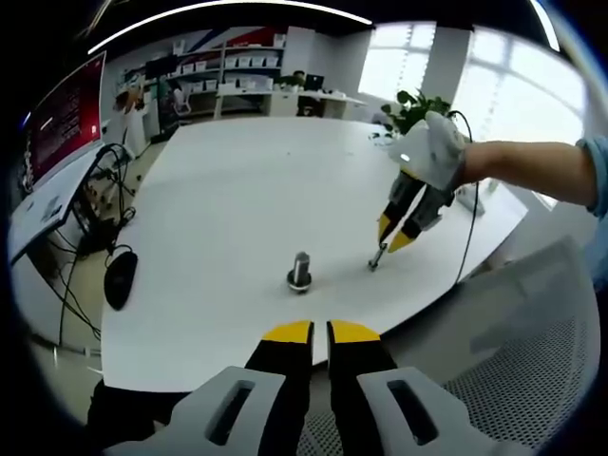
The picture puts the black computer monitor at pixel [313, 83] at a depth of 3169mm.
